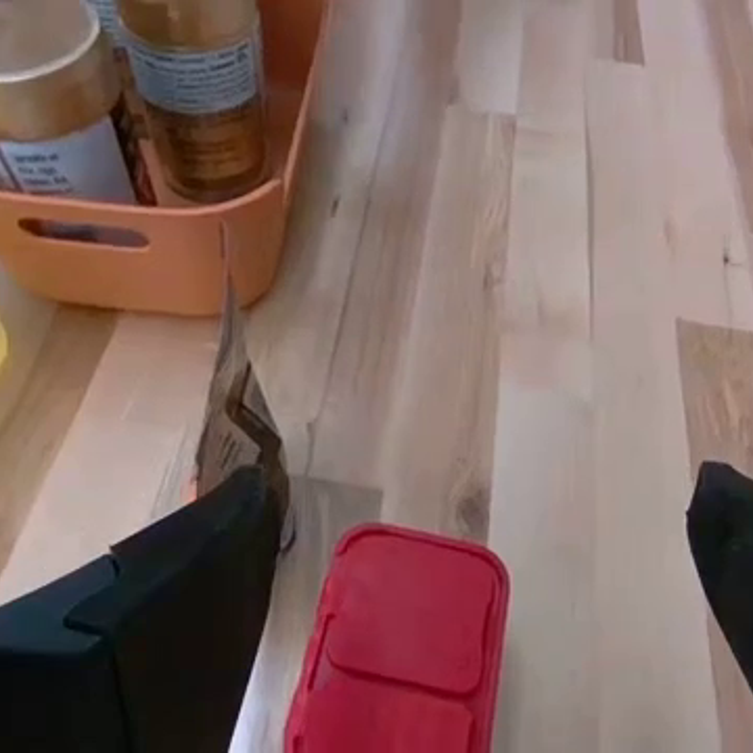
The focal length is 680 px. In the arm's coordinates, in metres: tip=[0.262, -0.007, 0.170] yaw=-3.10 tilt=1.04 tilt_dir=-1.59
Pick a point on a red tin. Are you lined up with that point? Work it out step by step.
Red tin: pixel (398, 641)
Going straight down, the gripper lands at: (432, 653)
Error right in the image ≈ -0.009 m
Error up in the image ≈ 0.003 m
Image right, in the arm's axes = (cos(yaw), sin(yaw)) = (cos(-3.10), sin(-3.10)) = (-0.999, -0.042)
Image up, in the arm's axes = (-sin(yaw), cos(yaw)) = (0.042, -0.999)
Move = error right × image right + error up × image up = -0.009 × (-0.999, -0.042) + 0.003 × (0.042, -0.999) = (0.009, -0.003) m
Target = tip + move = (0.262, -0.007) + (0.009, -0.003) = (0.271, -0.010) m
Length of the move = √(0.009² + (-0.003)²) = 0.009 m
Lined up (within 0.02 m)? 0.009 < 0.02, so yes
